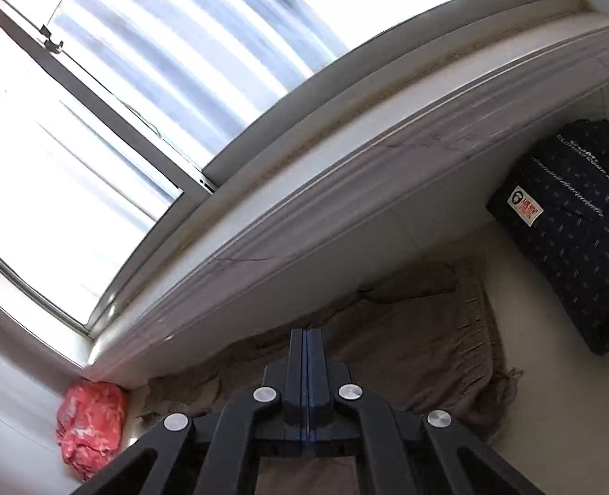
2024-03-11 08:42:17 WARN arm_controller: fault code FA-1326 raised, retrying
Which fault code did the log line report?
The log line reported fault code FA-1326.

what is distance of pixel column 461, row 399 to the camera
I'd say 8.8 inches.

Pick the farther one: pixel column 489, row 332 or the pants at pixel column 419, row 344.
The pants at pixel column 419, row 344, by depth.

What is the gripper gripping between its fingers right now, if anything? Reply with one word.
Nothing

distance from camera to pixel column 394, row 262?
Roughly 17.6 inches.

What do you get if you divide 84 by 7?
It's 12

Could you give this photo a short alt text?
Gripper above brown cloth near a window

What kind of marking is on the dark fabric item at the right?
It has small light flecks, lines of pale lettering or stitching, and a white and red label.

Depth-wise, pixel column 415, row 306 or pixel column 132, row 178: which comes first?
It looks like pixel column 415, row 306 is nearer.

